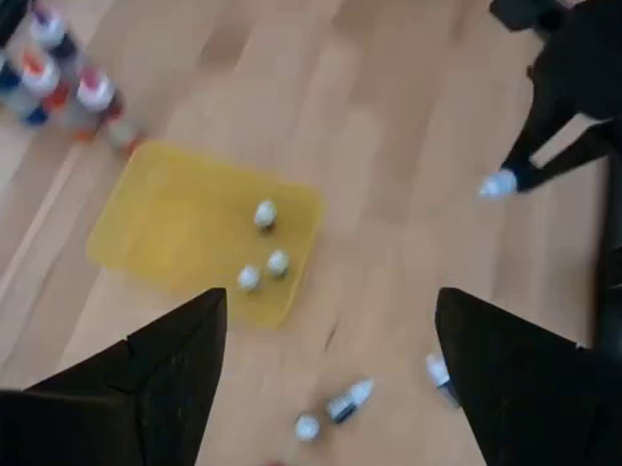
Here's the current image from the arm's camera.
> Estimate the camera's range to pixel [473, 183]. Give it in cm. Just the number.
47.7
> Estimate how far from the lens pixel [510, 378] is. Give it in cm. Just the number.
7.9
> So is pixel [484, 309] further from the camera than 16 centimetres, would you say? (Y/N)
N.
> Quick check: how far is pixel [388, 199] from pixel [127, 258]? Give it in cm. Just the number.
27.9
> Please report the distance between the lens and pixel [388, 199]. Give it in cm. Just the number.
46.6
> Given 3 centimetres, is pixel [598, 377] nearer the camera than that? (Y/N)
N.
